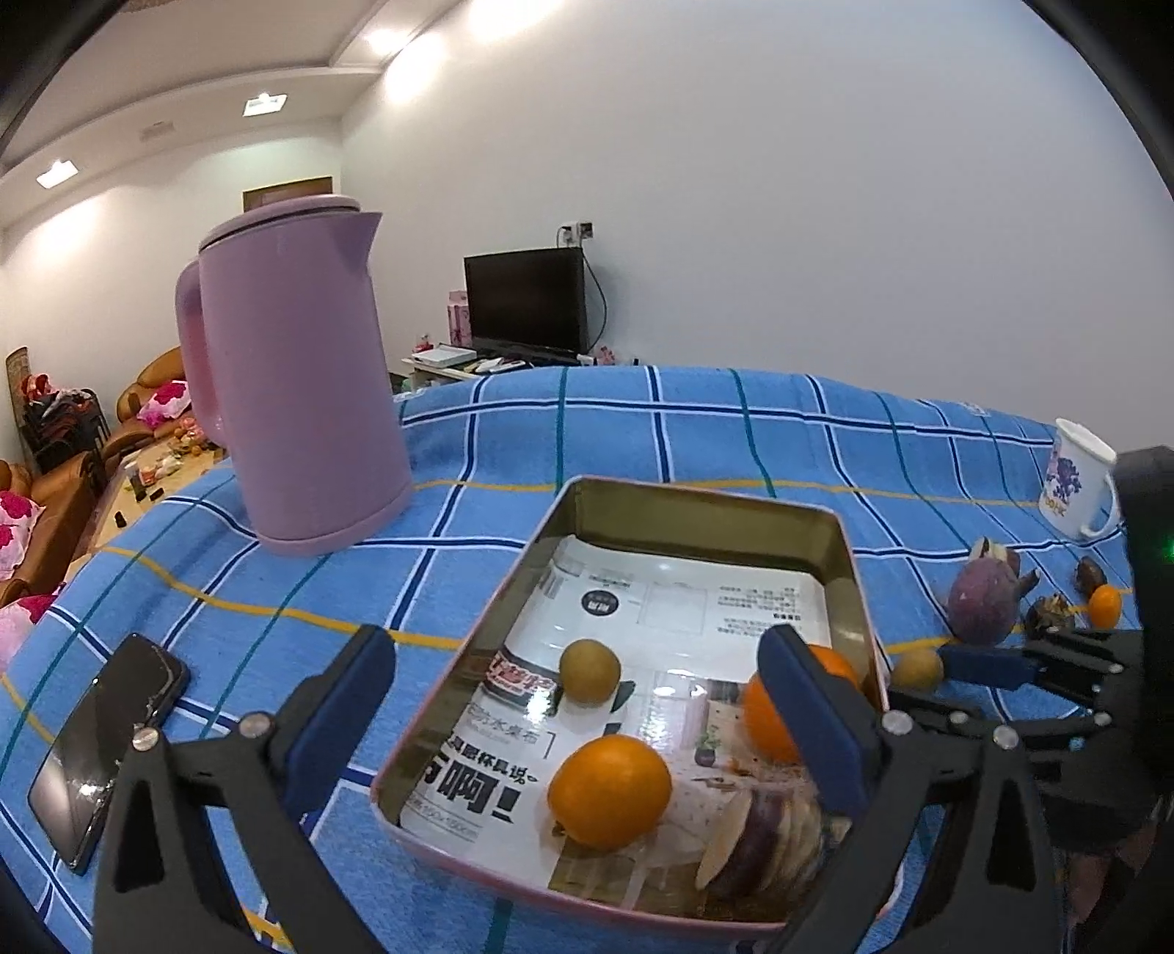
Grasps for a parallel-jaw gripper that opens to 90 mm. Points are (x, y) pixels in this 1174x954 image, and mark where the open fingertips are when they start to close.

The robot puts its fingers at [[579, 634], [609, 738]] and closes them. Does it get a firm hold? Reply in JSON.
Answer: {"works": true}

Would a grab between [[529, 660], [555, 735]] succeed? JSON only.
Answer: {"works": false, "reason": "slips"}

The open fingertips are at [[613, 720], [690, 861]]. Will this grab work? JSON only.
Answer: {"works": false, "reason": "blocked"}

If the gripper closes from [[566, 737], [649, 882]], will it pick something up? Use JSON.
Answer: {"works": true}

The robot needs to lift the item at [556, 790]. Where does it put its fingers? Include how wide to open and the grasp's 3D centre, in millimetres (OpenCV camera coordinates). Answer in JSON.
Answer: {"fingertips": [[523, 793], [696, 807]], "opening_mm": 59, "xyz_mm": [12, 102, 126]}

